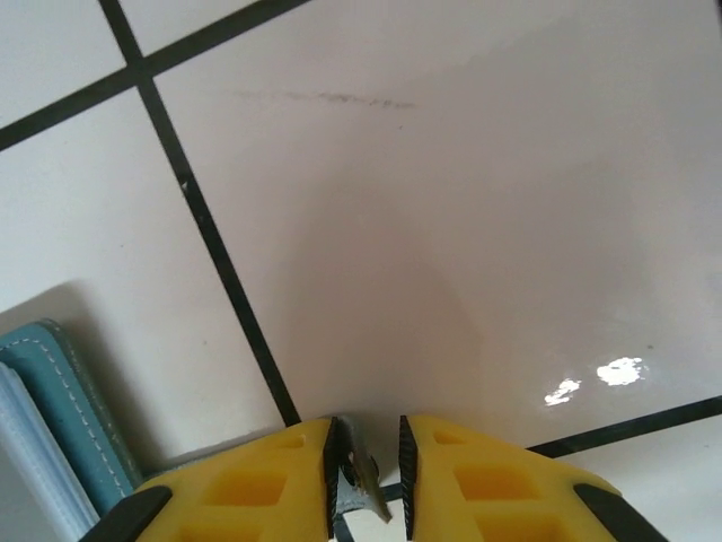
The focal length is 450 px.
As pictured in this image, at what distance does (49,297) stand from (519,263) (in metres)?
0.100

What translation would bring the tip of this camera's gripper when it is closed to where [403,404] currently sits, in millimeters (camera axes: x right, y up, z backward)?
(7, 7, 0)

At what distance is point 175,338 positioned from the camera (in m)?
0.096

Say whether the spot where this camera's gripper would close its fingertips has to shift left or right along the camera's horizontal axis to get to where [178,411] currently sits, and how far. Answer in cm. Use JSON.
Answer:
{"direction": "left", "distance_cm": 4.3}

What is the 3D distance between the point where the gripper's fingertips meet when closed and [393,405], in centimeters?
0.9

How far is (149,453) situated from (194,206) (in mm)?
59

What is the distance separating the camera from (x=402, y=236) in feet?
0.283

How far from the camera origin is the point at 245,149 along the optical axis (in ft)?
0.283

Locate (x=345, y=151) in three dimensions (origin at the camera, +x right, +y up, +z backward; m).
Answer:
(-0.003, 0.023, -0.084)

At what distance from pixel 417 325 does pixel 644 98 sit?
2.25 inches

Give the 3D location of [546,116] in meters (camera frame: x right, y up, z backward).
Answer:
(0.033, 0.028, -0.079)

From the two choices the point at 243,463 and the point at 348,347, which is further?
the point at 348,347

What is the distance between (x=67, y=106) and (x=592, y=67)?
0.327 feet

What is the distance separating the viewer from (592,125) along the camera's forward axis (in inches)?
3.09

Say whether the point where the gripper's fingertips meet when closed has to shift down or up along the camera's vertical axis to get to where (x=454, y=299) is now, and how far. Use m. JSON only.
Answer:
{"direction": "up", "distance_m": 0.030}

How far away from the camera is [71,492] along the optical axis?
93 millimetres

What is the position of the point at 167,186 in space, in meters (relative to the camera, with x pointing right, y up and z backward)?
(-0.039, 0.018, -0.089)

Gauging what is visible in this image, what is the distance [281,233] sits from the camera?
89 millimetres

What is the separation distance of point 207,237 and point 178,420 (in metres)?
0.043

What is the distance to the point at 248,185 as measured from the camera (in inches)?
3.45

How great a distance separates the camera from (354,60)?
0.265ft

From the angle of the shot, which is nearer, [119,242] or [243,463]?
[243,463]

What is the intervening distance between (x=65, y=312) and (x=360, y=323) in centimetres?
6.6

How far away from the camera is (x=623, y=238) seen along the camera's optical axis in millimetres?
82
